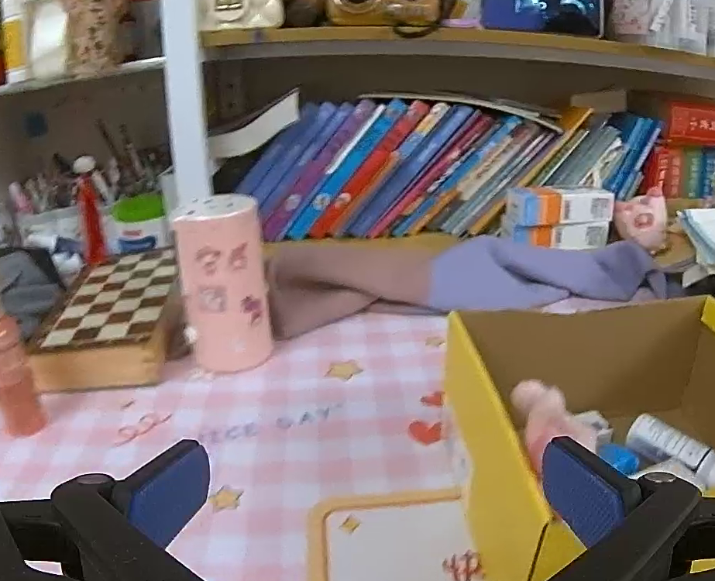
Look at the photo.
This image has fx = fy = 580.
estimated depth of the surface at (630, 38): 26 inches.
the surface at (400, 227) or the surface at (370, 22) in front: The surface at (370, 22).
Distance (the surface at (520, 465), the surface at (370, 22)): 22 inches.
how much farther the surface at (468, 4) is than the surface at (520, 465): 16 inches.
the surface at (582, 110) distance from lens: 29 inches.
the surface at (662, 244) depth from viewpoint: 28 inches.
